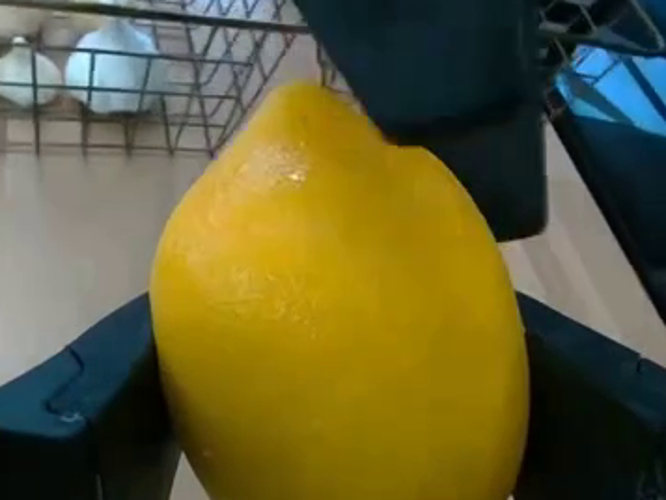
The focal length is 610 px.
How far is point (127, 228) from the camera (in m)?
0.325
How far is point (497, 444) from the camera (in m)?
0.067
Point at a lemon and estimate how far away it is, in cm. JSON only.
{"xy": [342, 349], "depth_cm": 6.4}
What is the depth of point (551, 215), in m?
0.434
